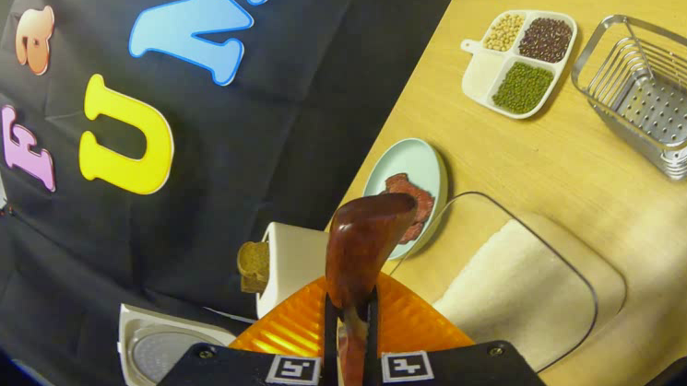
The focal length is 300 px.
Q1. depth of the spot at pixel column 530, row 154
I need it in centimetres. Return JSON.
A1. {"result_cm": 26.5}

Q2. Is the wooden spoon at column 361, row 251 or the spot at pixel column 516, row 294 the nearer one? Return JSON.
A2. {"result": "wooden spoon at column 361, row 251"}

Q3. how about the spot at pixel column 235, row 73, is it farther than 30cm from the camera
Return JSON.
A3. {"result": true}

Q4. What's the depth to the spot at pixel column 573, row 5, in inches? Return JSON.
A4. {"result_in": 7.6}

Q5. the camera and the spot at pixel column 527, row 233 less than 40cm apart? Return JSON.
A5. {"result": true}

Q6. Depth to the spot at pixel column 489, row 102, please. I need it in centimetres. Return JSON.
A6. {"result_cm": 32.1}

